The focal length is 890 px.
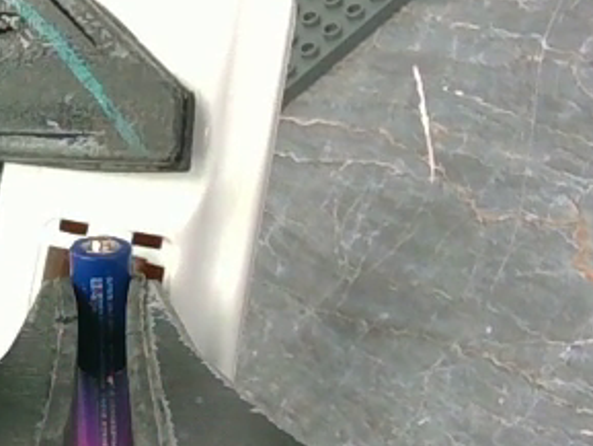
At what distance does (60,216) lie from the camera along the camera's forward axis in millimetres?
155

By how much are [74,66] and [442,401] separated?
0.24 m

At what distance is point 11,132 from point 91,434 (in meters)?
0.06

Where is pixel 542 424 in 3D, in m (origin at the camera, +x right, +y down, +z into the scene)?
(0.085, 0.071, 0.341)

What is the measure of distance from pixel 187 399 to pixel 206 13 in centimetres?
8.4

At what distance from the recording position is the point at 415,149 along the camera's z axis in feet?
1.38

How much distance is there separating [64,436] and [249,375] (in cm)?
29.4

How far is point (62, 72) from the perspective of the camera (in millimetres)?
147

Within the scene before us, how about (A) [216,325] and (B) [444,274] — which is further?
(B) [444,274]

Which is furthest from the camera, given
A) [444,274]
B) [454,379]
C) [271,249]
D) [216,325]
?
[271,249]

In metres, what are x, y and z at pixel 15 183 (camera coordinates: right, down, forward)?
(-0.052, -0.007, 0.157)

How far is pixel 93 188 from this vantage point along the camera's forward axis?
0.15 m

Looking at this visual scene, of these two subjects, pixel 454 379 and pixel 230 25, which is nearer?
pixel 230 25

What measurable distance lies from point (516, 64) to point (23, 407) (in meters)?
0.38

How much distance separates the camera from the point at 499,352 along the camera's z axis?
0.36 meters

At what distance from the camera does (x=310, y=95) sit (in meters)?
0.45

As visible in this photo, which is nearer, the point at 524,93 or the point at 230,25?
the point at 230,25

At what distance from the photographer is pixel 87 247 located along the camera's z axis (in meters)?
0.14

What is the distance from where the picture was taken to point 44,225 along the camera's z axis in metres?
0.15

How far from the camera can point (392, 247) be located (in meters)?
0.39

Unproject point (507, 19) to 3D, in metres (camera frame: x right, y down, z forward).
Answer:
(0.098, -0.098, 0.451)

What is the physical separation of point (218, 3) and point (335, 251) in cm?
24.9

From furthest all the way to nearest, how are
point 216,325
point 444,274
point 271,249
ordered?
point 271,249 > point 444,274 > point 216,325
